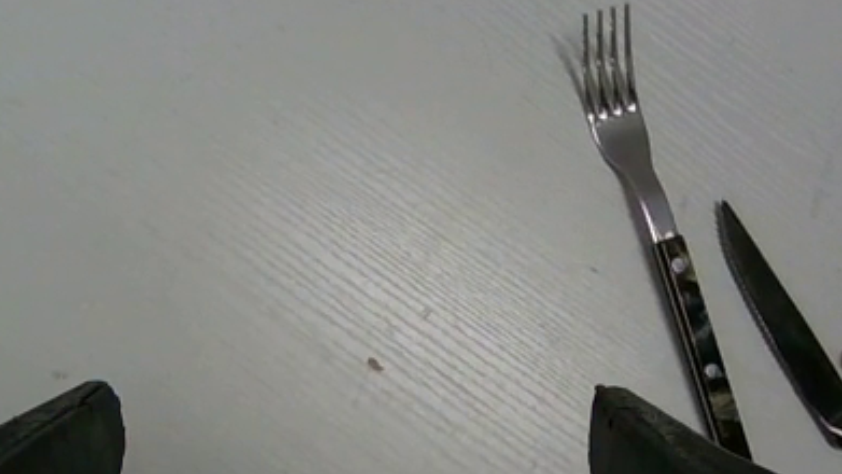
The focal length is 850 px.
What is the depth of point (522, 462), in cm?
34.4
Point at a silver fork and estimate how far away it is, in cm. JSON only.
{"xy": [606, 76], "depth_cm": 36.5}
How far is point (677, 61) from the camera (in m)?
0.373
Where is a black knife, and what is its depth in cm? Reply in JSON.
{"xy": [817, 382], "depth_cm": 36.2}
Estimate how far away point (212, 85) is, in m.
0.340
